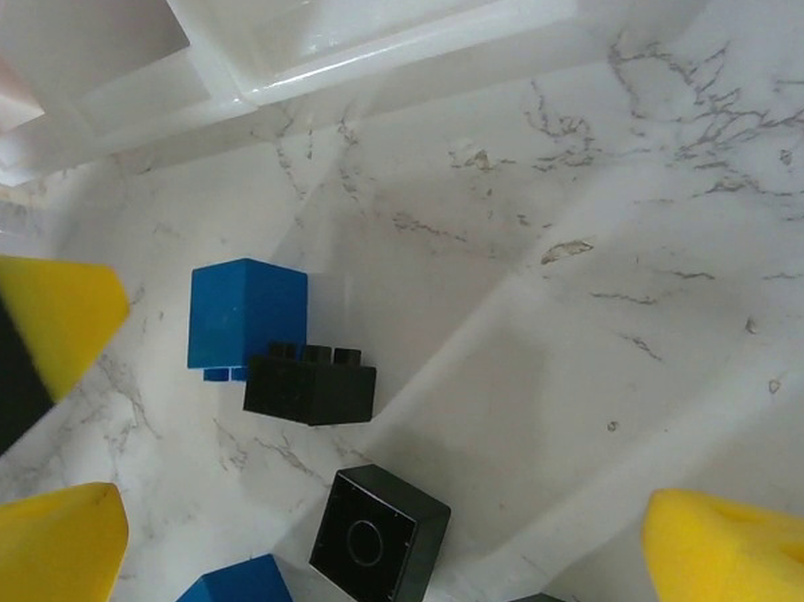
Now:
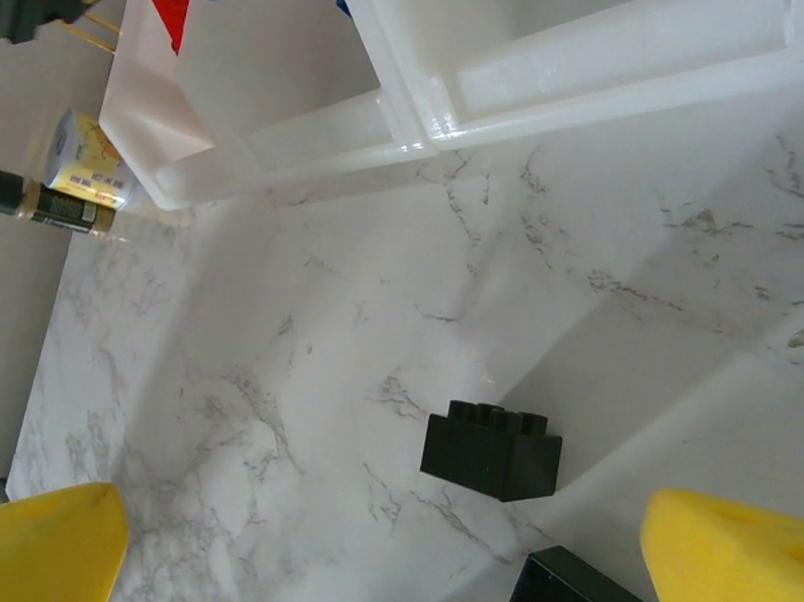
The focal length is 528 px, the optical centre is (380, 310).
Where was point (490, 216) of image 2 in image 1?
[313, 170]
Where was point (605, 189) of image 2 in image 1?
[405, 137]
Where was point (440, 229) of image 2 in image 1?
[272, 186]
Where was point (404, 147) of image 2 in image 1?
[224, 104]
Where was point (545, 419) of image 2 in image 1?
[359, 352]
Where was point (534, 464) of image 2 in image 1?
[343, 391]
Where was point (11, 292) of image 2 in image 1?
out of view
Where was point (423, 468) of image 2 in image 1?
[245, 406]
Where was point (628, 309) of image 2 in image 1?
[424, 245]
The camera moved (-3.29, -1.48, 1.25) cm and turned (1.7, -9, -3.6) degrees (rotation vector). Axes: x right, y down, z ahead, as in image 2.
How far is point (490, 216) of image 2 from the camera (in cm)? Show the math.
Match in image 1: (313, 170)
Lens distortion: small
Corrected for the turn = (313, 170) rotated by (-1.7, 9, 3.6) degrees = (405, 186)
Shift in x = 405 - 490 = -85 px
Pixels from centre = 405 - 380 = 25 px
Depth = (focal length * move right - pixels from centre * move ahead) / shift = (528 * (-3.29) - 25 * 1.25) / (-85) = (-1737.12 - 31.25) / (-85) = -1768.37 / (-85) = 20.8 cm
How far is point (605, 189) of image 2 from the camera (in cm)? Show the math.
Match in image 1: (405, 137)
Lens distortion: small
Corrected for the turn = (405, 137) rotated by (-1.7, 9, 3.6) degrees = (499, 155)
Shift in x = 499 - 605 = -106 px
Pixels from centre = 499 - 380 = 119 px
Depth = (focal length * move right - pixels from centre * move ahead) / shift = (528 * (-3.29) - 119 * 1.25) / (-106) = (-1737.12 - 148.75) / (-106) = -1885.87 / (-106) = 17.8 cm
